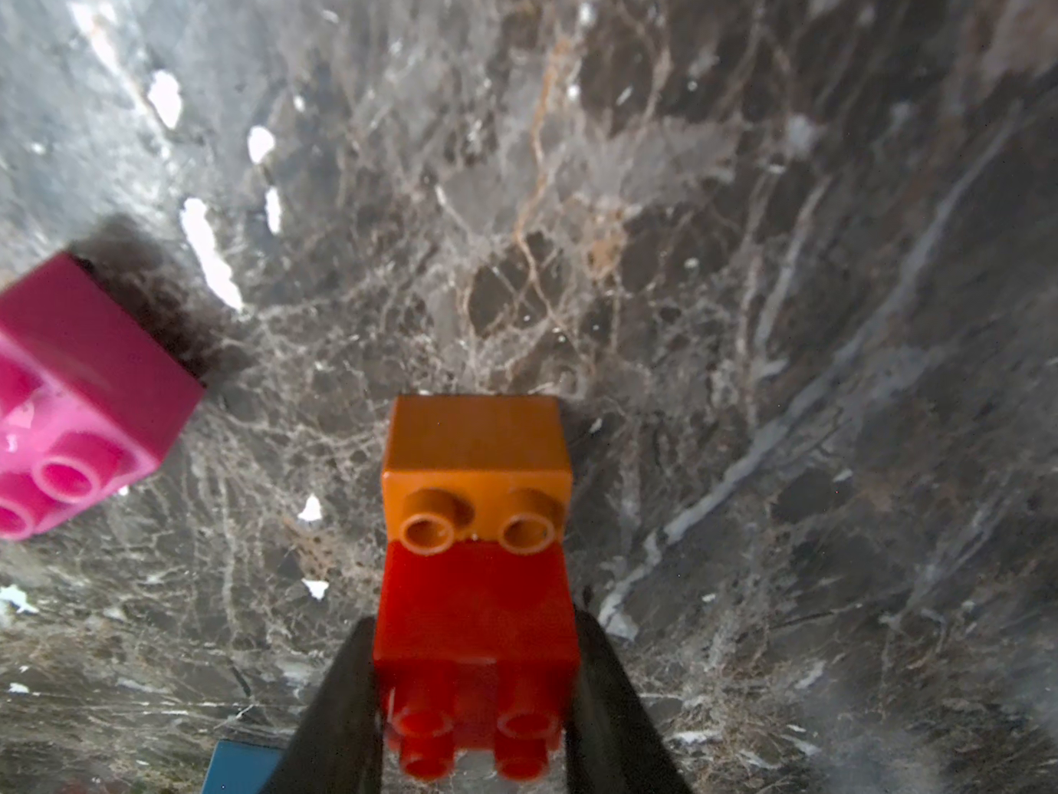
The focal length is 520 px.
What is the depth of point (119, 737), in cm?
17.9
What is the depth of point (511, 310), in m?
0.090
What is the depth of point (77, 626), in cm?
14.3
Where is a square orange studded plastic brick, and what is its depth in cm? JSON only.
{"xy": [474, 472], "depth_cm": 8.4}
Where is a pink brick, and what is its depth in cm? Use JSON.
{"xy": [45, 405], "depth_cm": 7.6}
